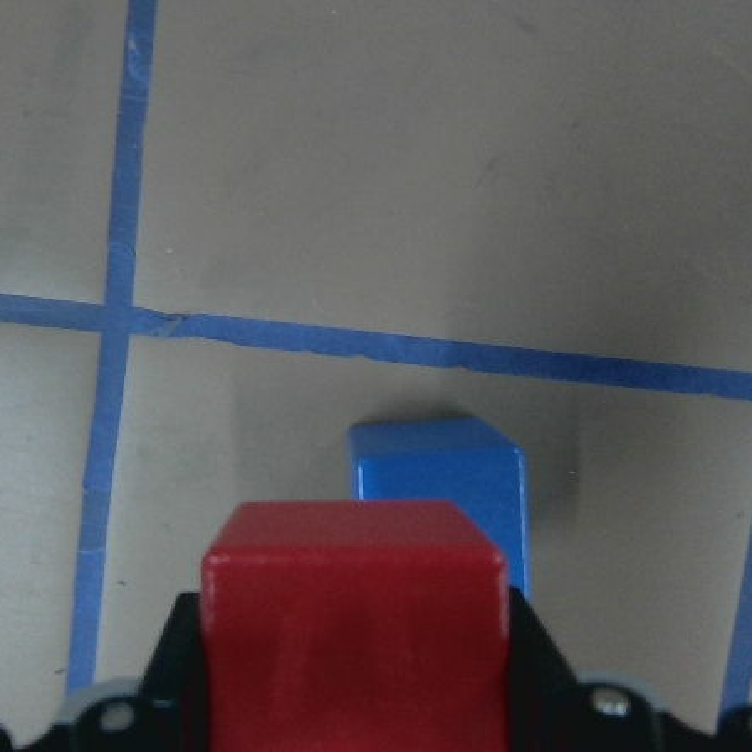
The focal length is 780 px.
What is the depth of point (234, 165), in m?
0.27
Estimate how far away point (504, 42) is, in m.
0.27
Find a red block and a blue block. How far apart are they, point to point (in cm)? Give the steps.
Red block: pixel (356, 616), depth ≈ 12.8 cm
Blue block: pixel (460, 462), depth ≈ 22.8 cm
Gap across the image ≈ 4.1 cm
Depth gap = 22.8 - 12.8 = 10.0 cm
Total distance = sqrt(gap across the image^2 + depth gap^2) = sqrt(4.1^2 + 10.0^2) = 10.8 cm
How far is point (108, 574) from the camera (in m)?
0.28
